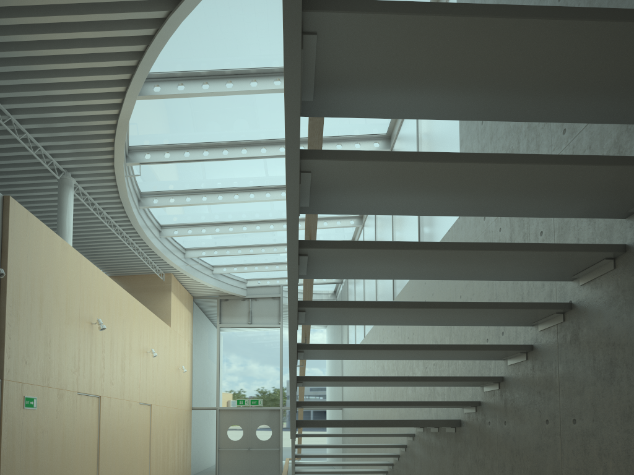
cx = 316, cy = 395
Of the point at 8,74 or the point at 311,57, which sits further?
the point at 8,74

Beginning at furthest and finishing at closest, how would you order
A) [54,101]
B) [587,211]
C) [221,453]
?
[221,453] → [54,101] → [587,211]

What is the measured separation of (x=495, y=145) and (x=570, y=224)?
57.4 inches

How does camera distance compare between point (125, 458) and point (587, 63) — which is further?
point (125, 458)

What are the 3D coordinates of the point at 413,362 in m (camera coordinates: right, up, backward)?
(1.24, 0.42, -6.71)

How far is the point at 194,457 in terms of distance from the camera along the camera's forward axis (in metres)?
16.3

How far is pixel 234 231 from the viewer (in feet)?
38.3

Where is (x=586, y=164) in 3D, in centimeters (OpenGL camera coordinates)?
(99, 85, -193)

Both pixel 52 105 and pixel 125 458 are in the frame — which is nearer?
pixel 52 105

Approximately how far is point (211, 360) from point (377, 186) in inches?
586

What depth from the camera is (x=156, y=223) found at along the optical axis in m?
11.2

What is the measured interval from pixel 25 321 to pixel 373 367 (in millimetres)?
5962

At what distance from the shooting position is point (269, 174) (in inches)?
371

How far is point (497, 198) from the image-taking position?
2.22 metres

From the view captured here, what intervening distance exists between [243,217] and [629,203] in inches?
396

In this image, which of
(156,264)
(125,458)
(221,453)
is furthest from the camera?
(221,453)

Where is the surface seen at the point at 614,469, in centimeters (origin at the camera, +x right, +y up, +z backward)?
(142, -36, -252)

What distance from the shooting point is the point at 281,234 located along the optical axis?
12622mm

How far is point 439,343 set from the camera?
5538mm

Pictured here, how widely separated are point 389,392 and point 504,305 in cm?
558

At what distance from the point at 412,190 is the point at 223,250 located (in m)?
11.9

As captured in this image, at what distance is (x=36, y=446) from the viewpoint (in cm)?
647

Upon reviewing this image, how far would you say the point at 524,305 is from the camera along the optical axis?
2.89 m
